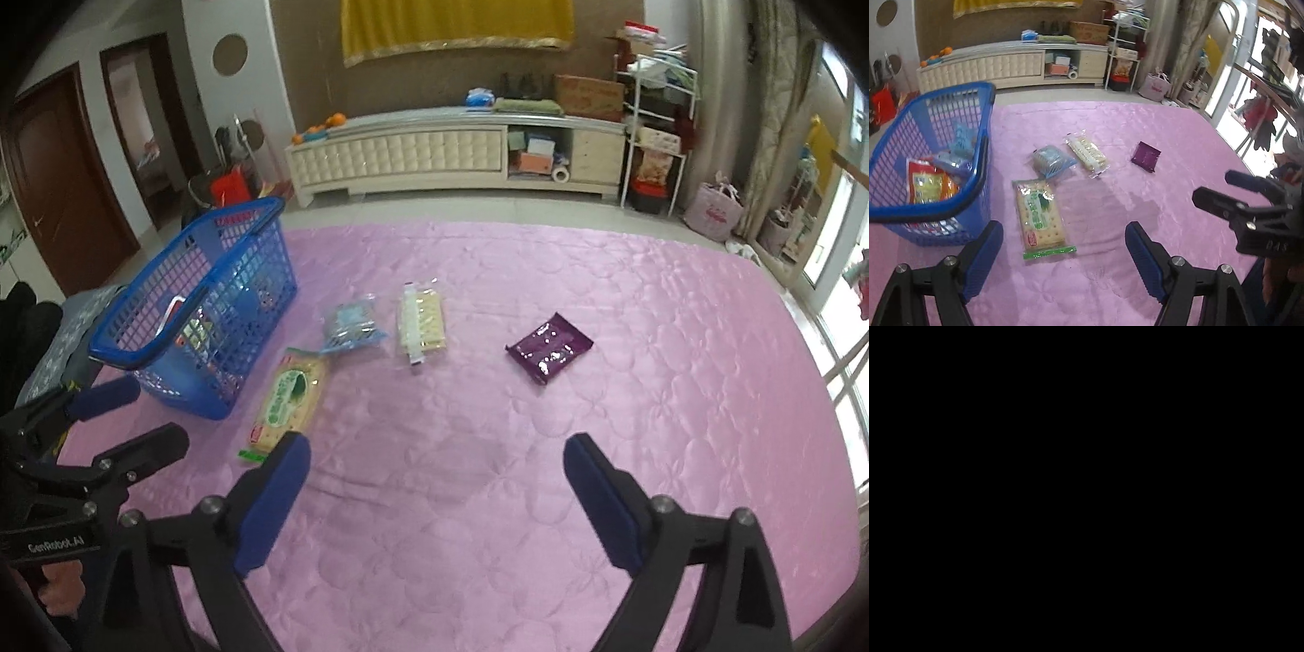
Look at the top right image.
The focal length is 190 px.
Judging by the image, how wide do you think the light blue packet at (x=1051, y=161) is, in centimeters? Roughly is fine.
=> 6 centimeters
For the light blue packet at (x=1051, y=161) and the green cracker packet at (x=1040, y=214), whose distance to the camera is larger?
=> the light blue packet
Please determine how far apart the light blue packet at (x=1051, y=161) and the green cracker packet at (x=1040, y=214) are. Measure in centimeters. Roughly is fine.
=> 9 centimeters
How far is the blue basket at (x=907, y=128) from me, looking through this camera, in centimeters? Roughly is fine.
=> 23 centimeters
